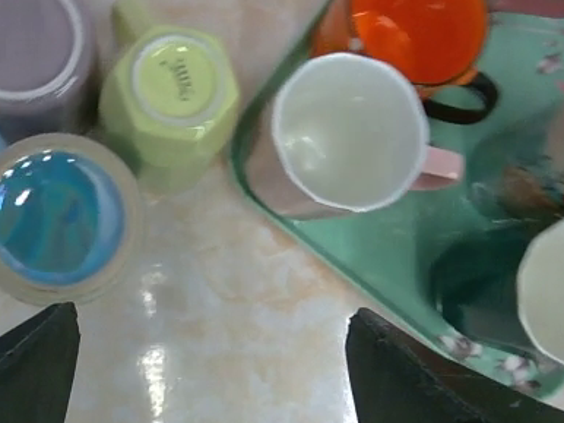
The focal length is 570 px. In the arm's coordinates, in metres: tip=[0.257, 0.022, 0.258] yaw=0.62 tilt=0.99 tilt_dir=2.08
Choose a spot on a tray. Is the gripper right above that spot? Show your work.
Tray: at (539, 59)
Going straight down, the gripper lands at: (156, 316)
Gap right in the image ≈ 0.293 m
Gap up in the image ≈ 0.194 m
Image right, in the arm's axes = (cos(yaw), sin(yaw)) = (cos(0.62), sin(0.62)) = (0.814, 0.581)
Image up, in the arm's axes = (-sin(yaw), cos(yaw)) = (-0.581, 0.814)
Move = gap right * image right + gap up * image up = 0.293 * (0.814, 0.581) + 0.194 * (-0.581, 0.814) = (0.126, 0.328) m
Goal = tip + move = (0.257, 0.022) + (0.126, 0.328) = (0.383, 0.350) m
Length of the move = sqrt(0.126^2 + 0.328^2) = 0.351 m
Lined up (within 0.02 m)? 0.351 >= 0.02, so no
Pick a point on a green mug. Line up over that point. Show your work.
Green mug: at (170, 98)
Going straight down, the gripper lands at: (156, 316)
Gap right in the image ≈ -0.001 m
Gap up in the image ≈ 0.107 m
Image right, in the arm's axes = (cos(yaw), sin(yaw)) = (cos(0.62), sin(0.62)) = (0.814, 0.581)
Image up, in the arm's axes = (-sin(yaw), cos(yaw)) = (-0.581, 0.814)
Move = gap right * image right + gap up * image up = -0.001 * (0.814, 0.581) + 0.107 * (-0.581, 0.814) = (-0.063, 0.087) m
Goal = tip + move = (0.257, 0.022) + (-0.063, 0.087) = (0.194, 0.109) m
Length of the move = sqrt((-0.063)^2 + 0.087^2) = 0.107 m
Lined up to begin with (within 0.02 m)? 0.107 >= 0.02, so no
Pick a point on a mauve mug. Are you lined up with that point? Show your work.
Mauve mug: at (16, 44)
Going straight down, the gripper lands at: (156, 316)
Gap right in the image ≈ -0.080 m
Gap up in the image ≈ 0.142 m
Image right, in the arm's axes = (cos(yaw), sin(yaw)) = (cos(0.62), sin(0.62)) = (0.814, 0.581)
Image up, in the arm's axes = (-sin(yaw), cos(yaw)) = (-0.581, 0.814)
Move = gap right * image right + gap up * image up = -0.080 * (0.814, 0.581) + 0.142 * (-0.581, 0.814) = (-0.148, 0.069) m
Goal = tip + move = (0.257, 0.022) + (-0.148, 0.069) = (0.109, 0.091) m
Length of the move = sqrt((-0.148)^2 + 0.069^2) = 0.163 m
Lined up (within 0.02 m)? 0.163 >= 0.02, so no
